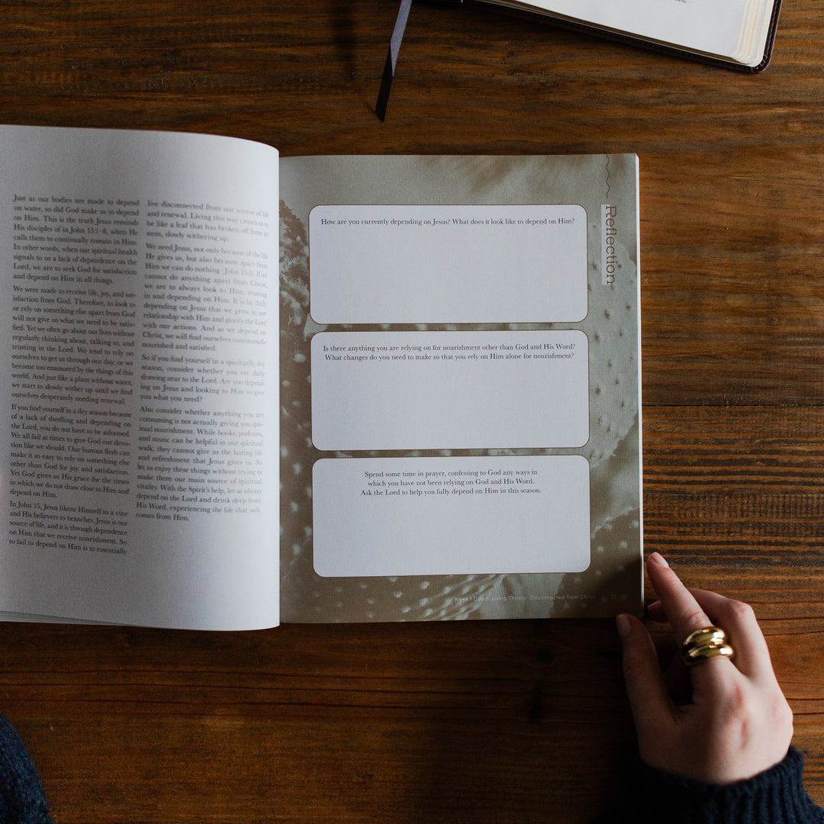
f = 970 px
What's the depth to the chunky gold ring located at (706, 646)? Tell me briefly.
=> 477 millimetres or so.
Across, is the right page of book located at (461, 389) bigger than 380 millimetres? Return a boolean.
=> False
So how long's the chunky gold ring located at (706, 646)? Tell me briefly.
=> I'd say 23 millimetres.
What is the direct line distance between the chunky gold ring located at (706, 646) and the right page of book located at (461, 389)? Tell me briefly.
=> About 176 millimetres.
